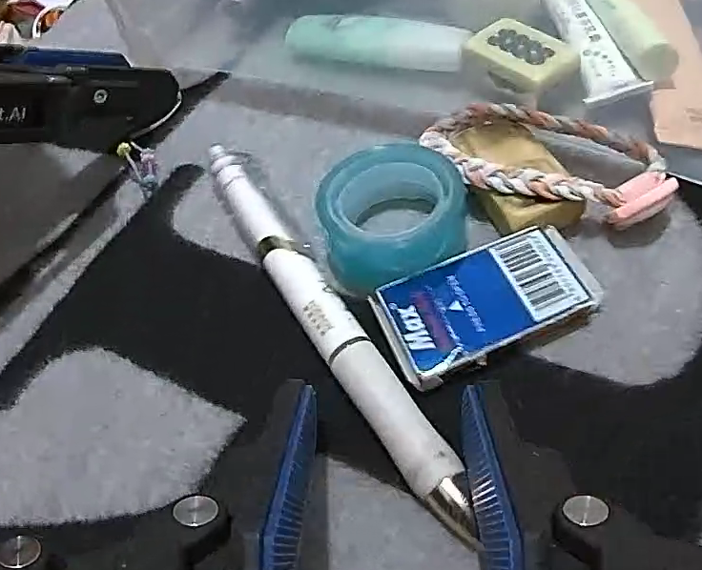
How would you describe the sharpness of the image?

Somewhat soft, with smeared fine detail.

What is the distance between the camera and the spot at pixel (x=80, y=515)?

I'd say 12.9 cm.

Pick the nearer of the white pen at (x=328, y=319) and the spot at (x=395, y=5).

It's the white pen.

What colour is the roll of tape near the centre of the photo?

The roll of tape is teal.

The spot at pixel (x=475, y=319) is how far from the camera?

Estimated at 13.5 cm.

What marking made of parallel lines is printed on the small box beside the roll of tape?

A black-and-white barcode is printed on the box.

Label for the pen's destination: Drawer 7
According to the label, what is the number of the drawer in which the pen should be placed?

The pen should be placed in drawer 7.

